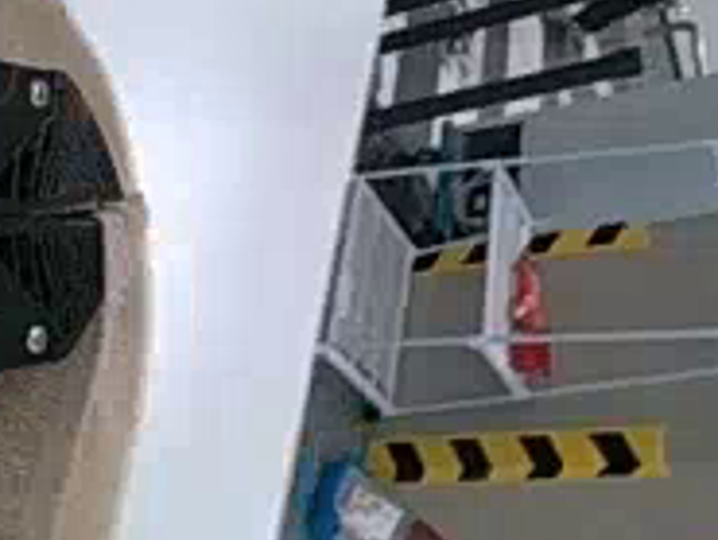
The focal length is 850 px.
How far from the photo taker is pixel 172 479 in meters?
0.478

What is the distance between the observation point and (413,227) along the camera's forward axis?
2711 millimetres

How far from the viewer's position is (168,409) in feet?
1.586

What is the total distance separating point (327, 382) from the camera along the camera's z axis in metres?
2.239

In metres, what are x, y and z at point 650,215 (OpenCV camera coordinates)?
(0.835, -0.157, 2.370)

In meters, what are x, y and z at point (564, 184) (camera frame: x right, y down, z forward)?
(0.634, -0.264, 2.557)

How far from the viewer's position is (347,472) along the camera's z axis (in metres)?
2.132

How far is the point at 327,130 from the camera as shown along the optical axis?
69.4cm

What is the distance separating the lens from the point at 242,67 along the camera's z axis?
597mm

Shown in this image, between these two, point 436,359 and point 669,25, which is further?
point 669,25

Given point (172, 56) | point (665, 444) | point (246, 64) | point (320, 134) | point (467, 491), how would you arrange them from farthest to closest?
point (467, 491)
point (665, 444)
point (320, 134)
point (246, 64)
point (172, 56)

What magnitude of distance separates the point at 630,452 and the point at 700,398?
0.695 feet

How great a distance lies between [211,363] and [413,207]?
2258 millimetres

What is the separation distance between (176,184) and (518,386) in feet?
5.622

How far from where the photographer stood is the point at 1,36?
0.389 m

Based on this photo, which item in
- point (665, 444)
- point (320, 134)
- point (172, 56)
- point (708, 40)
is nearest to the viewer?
point (172, 56)

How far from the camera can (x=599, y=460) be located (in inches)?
81.35

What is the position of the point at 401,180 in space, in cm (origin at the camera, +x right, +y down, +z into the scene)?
(14.1, -29.3, 273.0)

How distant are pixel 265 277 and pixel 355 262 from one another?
1721 millimetres

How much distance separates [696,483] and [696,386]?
0.826 ft

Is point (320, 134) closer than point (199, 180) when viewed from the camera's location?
No

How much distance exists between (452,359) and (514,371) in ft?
0.936

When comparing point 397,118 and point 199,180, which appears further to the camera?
point 397,118
